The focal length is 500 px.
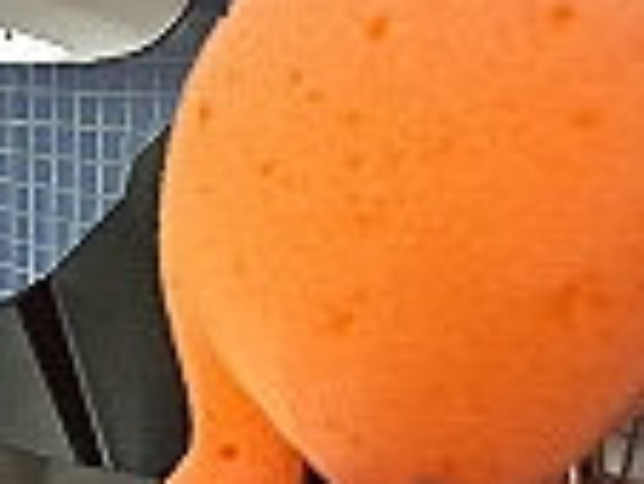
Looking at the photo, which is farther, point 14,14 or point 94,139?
point 94,139

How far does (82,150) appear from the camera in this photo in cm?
76.1

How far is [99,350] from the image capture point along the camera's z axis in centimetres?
45.9

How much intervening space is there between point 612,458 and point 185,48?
0.692 metres

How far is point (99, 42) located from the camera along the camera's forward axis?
0.663 meters

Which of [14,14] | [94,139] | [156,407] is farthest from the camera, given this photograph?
[94,139]

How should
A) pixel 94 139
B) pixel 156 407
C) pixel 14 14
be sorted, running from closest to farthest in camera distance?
pixel 156 407 → pixel 14 14 → pixel 94 139

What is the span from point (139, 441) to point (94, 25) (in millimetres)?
517

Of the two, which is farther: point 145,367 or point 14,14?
point 14,14

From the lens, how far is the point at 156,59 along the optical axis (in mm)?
681

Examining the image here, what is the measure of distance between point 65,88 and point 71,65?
1.47 inches

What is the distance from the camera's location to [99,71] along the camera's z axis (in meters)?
0.724

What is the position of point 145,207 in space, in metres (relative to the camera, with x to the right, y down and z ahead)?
(-0.146, -0.028, 0.397)

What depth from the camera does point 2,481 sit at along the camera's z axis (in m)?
0.252

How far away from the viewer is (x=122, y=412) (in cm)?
45.5

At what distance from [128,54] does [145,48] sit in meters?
0.034

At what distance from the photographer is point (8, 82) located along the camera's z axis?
31.86 inches

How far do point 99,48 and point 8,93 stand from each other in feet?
0.879

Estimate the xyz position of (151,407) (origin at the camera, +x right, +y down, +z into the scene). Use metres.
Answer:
(-0.157, 0.152, 0.441)

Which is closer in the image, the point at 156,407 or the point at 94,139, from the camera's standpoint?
the point at 156,407

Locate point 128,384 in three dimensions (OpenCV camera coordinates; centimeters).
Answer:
(-18.2, 13.4, 45.0)

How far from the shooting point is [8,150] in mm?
831

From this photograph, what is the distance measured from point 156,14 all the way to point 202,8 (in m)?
0.062
